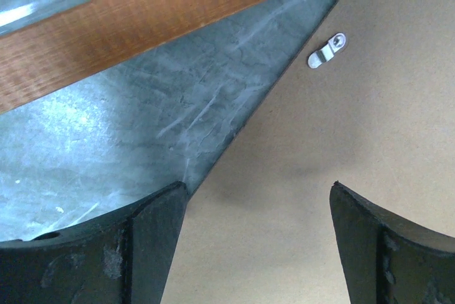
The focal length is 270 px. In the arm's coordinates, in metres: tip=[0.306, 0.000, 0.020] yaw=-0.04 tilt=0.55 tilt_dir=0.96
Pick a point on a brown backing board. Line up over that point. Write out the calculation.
Brown backing board: at (81, 41)
Where the gripper would land: (250, 174)
Offset right in the picture ≈ -0.063 m
Offset up in the picture ≈ 0.075 m
Picture right, in the arm's axes = (cos(yaw), sin(yaw)) = (cos(-0.04), sin(-0.04)) = (0.999, -0.040)
Picture up, in the arm's axes = (-sin(yaw), cos(yaw)) = (0.040, 0.999)
Move = offset right × picture right + offset up × picture up = -0.063 × (0.999, -0.040) + 0.075 × (0.040, 0.999) = (-0.060, 0.077) m
Target = tip + move = (0.306, 0.000) + (-0.060, 0.077) = (0.246, 0.077) m
Distance to move = √((-0.060)² + 0.077²) = 0.098 m
Lined up to begin with (within 0.02 m)? 0.098 ≥ 0.02, so no
